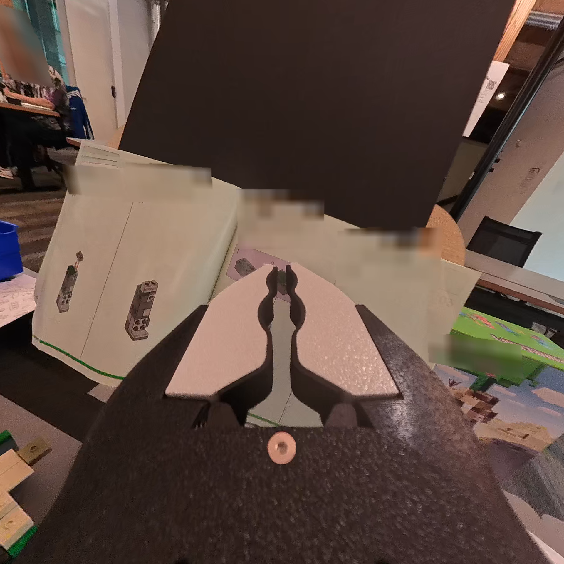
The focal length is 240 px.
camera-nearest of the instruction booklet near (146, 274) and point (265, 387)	point (265, 387)
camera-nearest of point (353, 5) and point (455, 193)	point (353, 5)
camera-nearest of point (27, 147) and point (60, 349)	point (60, 349)
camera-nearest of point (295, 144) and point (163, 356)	point (163, 356)
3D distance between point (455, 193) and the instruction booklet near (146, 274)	623.8 centimeters
